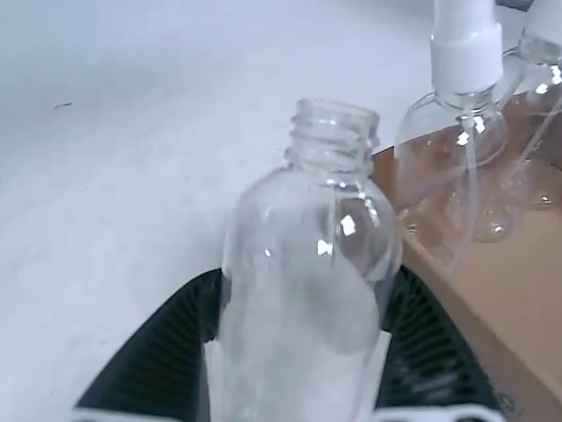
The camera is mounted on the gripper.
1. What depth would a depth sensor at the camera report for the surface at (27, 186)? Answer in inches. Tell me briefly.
11.5 inches, roughly.
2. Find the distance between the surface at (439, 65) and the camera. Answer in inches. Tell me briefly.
Somewhere near 5.7 inches.
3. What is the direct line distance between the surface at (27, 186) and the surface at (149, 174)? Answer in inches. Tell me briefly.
Estimated: 2.9 inches.
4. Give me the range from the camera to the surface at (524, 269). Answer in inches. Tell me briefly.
It's about 9.1 inches away.
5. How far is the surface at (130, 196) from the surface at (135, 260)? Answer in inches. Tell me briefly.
It comes to 2.0 inches.
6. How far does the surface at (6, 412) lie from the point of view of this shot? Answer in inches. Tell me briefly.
I'd estimate 7.7 inches.
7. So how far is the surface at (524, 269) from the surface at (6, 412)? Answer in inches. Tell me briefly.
Estimated: 9.8 inches.
